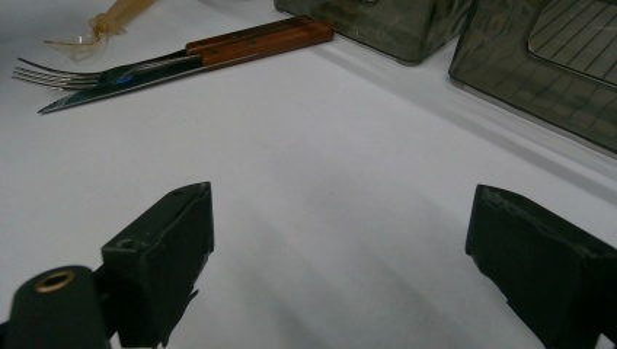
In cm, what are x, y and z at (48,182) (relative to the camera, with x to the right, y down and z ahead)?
(-13.5, 0.4, 16.3)

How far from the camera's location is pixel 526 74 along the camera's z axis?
6.37 inches

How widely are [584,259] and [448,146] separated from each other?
0.112 meters

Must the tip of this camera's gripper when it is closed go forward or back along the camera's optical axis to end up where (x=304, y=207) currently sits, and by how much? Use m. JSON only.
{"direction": "forward", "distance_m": 0.032}

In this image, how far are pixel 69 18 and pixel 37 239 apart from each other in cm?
25.8

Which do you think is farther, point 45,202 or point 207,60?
point 207,60

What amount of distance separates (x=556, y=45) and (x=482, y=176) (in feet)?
0.303

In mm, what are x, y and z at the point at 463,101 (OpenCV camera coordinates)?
(92, -43, 186)

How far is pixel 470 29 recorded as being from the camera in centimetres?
17.1

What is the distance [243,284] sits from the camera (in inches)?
4.81

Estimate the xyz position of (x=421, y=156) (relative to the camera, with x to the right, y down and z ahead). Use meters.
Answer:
(0.057, -0.009, 0.160)

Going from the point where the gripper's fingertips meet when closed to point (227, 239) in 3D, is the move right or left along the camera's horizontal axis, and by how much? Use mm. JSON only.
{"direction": "left", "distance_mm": 43}

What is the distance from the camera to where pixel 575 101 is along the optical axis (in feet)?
0.499

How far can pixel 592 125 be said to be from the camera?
0.501 ft

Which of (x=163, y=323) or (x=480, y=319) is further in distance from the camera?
(x=480, y=319)

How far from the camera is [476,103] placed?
0.185m

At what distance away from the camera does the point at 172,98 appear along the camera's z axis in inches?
8.07

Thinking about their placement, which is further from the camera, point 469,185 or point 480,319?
point 469,185

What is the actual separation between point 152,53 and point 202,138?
0.389ft

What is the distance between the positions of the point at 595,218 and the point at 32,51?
0.388 meters

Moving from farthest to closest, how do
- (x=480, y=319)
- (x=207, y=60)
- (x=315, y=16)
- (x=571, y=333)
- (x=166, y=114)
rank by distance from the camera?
1. (x=315, y=16)
2. (x=207, y=60)
3. (x=166, y=114)
4. (x=480, y=319)
5. (x=571, y=333)

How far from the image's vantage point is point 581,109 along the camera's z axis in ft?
0.500

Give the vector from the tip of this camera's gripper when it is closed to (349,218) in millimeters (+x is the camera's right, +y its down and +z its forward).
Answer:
(9, 13, 26)

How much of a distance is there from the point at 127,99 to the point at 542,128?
0.818 ft

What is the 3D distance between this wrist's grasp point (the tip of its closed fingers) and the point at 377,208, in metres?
0.038

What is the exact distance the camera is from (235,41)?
0.228 m

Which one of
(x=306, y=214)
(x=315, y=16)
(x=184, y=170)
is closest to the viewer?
(x=306, y=214)
